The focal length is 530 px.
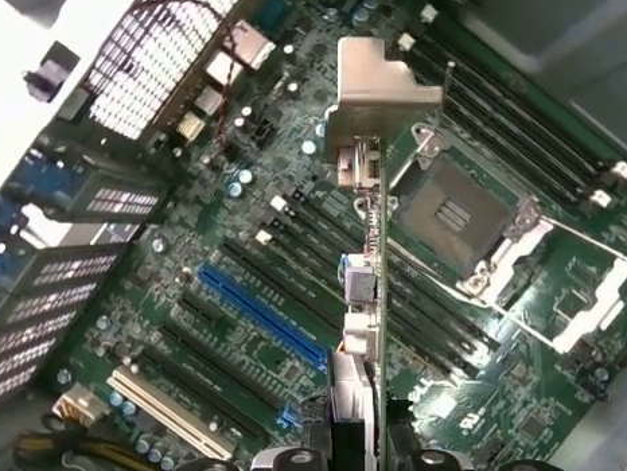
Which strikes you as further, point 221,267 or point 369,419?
point 221,267

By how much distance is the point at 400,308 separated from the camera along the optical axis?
317 millimetres

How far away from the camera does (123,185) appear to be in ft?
0.804

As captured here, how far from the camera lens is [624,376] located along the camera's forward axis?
0.317 metres

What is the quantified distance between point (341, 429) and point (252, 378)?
0.632 ft

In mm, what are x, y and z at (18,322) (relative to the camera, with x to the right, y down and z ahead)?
(-134, 39, 240)

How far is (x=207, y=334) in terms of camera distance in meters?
0.319

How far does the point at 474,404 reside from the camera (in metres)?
0.317

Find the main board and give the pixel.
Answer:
[166,295]

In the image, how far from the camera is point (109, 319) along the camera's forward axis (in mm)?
320

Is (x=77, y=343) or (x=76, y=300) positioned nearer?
(x=76, y=300)

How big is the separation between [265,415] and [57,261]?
0.154m

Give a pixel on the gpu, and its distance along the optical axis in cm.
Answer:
(361, 284), 15.5 cm

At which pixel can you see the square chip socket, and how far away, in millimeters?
[456, 215], 316 millimeters

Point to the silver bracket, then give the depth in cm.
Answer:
(384, 74), 11.9 cm

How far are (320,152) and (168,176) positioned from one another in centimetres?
9.1

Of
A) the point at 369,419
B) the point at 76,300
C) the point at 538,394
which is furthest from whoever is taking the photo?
the point at 538,394

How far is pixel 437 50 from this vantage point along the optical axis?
31.1 cm

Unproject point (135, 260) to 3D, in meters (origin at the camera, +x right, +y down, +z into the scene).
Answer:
(-0.107, 0.015, 0.320)

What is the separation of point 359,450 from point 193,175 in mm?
224

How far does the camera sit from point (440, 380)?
1.039 ft
